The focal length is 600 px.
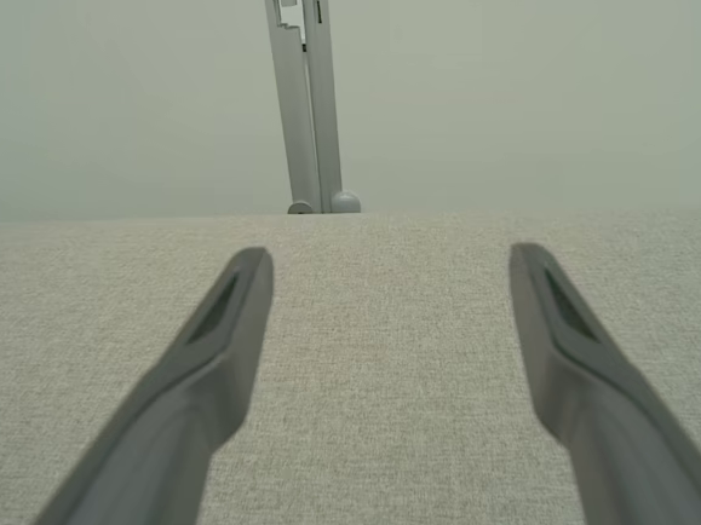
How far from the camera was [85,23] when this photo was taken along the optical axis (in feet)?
2.324

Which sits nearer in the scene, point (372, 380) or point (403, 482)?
point (403, 482)

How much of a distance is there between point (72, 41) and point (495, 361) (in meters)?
0.669

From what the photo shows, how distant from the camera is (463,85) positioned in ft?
2.372

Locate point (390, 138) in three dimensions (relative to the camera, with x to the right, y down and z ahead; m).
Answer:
(0.053, -0.162, 0.768)

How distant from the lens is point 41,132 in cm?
78.4

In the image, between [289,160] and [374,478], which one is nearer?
[374,478]

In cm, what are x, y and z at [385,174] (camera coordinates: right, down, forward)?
(4.8, -11.8, 79.4)

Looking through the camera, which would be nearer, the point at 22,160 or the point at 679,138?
the point at 679,138

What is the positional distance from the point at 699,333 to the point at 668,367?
0.126ft

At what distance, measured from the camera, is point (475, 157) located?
2.531 ft

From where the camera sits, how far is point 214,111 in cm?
75.3

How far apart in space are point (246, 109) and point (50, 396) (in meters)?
0.515

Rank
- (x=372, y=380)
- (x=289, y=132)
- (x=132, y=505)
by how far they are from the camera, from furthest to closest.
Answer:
1. (x=289, y=132)
2. (x=372, y=380)
3. (x=132, y=505)

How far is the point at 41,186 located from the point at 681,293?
31.16 inches

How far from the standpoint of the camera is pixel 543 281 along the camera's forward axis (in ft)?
0.319

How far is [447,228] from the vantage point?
449 millimetres

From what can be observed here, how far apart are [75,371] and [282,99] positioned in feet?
1.642

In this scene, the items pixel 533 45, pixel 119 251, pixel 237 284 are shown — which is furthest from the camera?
pixel 533 45

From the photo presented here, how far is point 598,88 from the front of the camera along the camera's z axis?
710mm

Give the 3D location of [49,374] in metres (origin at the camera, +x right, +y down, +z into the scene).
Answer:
(-0.157, 0.058, 0.321)

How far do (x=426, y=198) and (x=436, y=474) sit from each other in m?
0.580

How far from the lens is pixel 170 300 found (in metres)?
0.373
